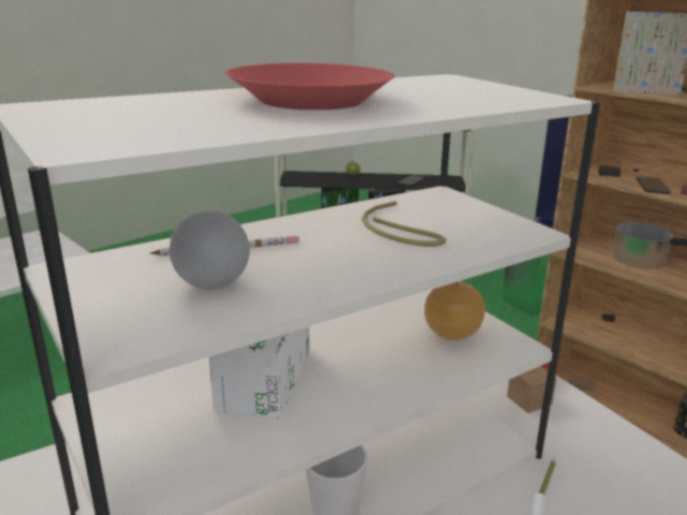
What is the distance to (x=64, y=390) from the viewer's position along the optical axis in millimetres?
2265

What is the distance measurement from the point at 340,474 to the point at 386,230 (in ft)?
0.90

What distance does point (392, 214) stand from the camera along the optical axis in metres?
0.74

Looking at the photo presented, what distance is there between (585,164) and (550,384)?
0.27 metres

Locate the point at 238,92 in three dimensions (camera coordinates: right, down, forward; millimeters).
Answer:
(-101, -159, 625)

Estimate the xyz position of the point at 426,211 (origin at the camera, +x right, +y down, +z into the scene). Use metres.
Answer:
(0.098, -0.054, 0.749)

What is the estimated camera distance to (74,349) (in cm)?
41.7

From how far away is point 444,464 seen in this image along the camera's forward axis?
772 millimetres

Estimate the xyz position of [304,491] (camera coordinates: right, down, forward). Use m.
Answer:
(-0.044, 0.268, 0.733)

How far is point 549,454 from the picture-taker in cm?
80.1

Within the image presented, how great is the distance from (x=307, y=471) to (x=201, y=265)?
25.8 cm

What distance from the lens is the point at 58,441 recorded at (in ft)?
2.21

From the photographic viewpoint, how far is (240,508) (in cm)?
71.2

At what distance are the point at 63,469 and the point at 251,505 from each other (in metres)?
0.20

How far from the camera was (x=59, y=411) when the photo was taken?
2.094 ft

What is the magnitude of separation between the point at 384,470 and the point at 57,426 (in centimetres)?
36.2

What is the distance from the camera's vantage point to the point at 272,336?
50.4 centimetres

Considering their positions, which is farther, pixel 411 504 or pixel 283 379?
pixel 411 504

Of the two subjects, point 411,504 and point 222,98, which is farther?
point 411,504

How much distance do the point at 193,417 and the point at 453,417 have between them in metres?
0.38
